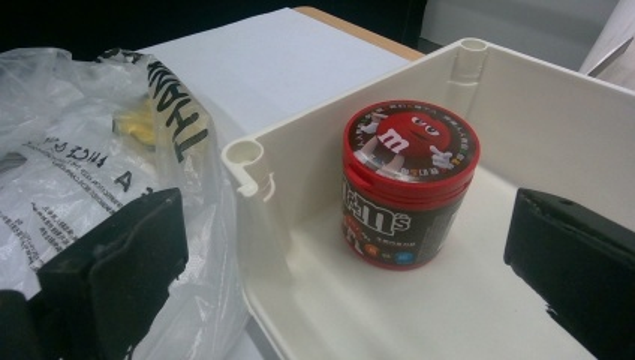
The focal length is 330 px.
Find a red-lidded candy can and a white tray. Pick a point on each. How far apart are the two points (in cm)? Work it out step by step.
Red-lidded candy can: pixel (411, 141), depth ~ 15.0 cm
White tray: pixel (337, 308), depth ~ 17.5 cm
Offset across the image ~ 9.2 cm
Depth offset = 17.5 - 15.0 = 2.5 cm
Distance = sqrt(offset across the image**2 + depth offset**2) = sqrt(9.2**2 + 2.5**2) = 9.5 cm
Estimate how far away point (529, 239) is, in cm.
7.9
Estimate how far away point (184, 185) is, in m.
0.195
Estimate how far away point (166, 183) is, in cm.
22.0
